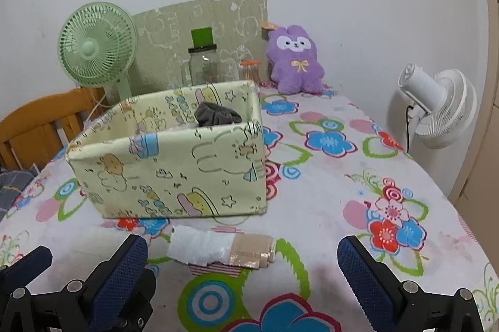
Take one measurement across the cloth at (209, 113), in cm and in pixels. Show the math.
Physical size ≈ 4.9 cm
Endpoints: (195, 115), (234, 111)
Size in pixels = √((234 - 195)² + (115 - 111)²) = 39 px
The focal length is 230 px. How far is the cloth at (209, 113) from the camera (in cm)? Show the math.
Distance from the camera = focal length × physical size / size in pixels = 230 × 4.9 / 39 = 28.9 cm
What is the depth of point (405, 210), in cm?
20.1
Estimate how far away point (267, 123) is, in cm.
40.4
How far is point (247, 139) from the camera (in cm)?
17.4
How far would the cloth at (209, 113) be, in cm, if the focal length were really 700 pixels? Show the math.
Distance from the camera = focal length × physical size / size in pixels = 700 × 4.9 / 39 = 87.9 cm
